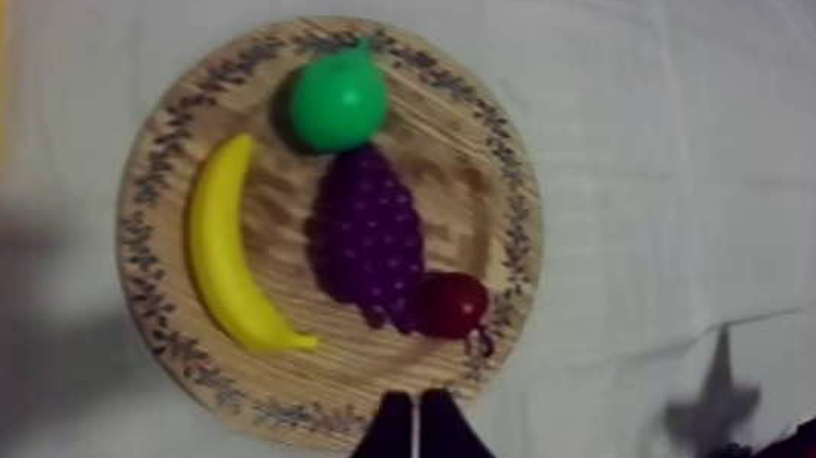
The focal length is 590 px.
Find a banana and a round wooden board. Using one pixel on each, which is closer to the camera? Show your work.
Banana: pixel (245, 312), depth ≈ 37.2 cm
Round wooden board: pixel (298, 396), depth ≈ 41.0 cm
Comparison: 37.2 < 41.0
Answer: banana
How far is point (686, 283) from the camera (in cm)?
56.7
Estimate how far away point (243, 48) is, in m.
0.402
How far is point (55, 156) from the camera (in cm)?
35.9
